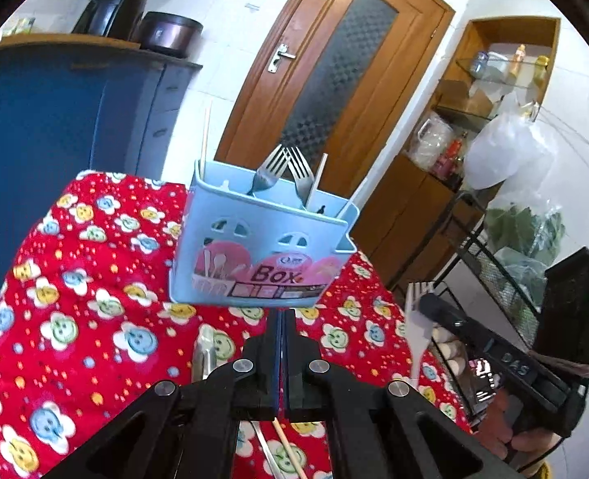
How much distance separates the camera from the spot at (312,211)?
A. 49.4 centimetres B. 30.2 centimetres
B

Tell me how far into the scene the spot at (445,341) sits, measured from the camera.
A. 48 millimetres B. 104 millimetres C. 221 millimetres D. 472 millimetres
D

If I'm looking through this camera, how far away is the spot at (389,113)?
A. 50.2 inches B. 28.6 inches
A

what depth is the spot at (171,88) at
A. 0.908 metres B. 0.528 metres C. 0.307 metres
A

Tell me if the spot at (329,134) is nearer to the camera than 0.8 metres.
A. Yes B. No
B

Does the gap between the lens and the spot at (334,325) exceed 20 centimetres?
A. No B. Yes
B

